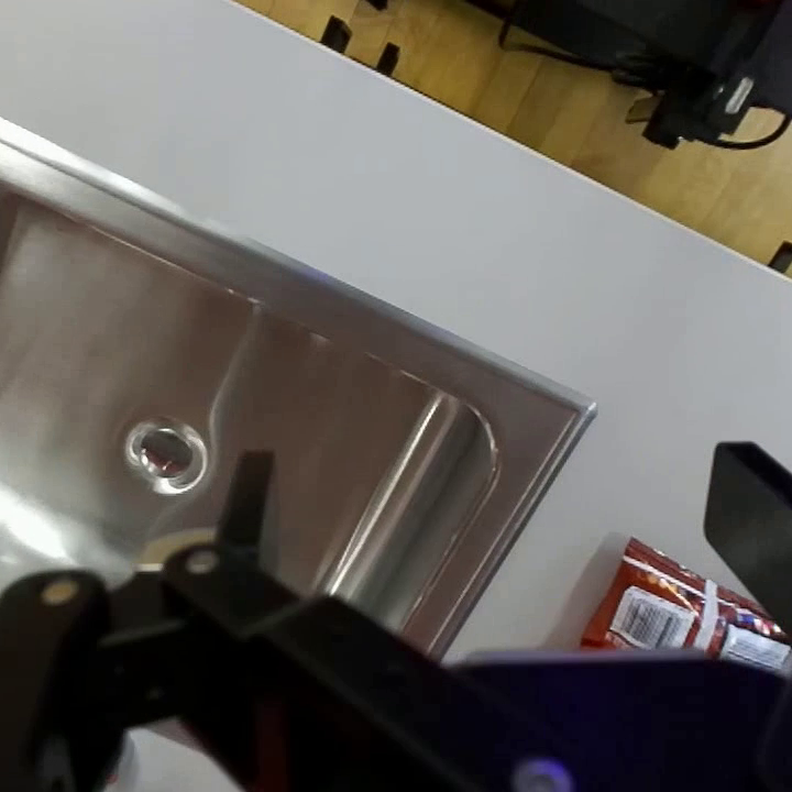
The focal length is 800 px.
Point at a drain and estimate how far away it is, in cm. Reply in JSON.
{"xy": [165, 452], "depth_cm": 65.0}
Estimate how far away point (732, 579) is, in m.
0.518
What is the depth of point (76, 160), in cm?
46.3
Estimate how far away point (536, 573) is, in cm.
52.8
